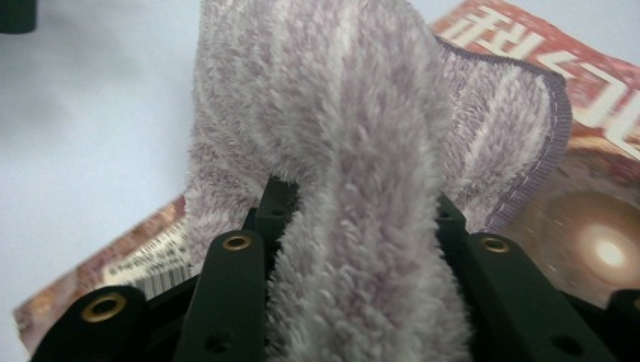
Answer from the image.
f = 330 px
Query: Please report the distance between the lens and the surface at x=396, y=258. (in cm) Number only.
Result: 6.3
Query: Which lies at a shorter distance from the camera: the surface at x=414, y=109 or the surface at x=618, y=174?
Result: surface at x=414, y=109
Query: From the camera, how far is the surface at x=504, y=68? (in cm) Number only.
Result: 13.1
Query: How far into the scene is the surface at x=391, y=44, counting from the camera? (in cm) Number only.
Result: 8.2
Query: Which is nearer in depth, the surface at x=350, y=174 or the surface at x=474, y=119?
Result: surface at x=350, y=174
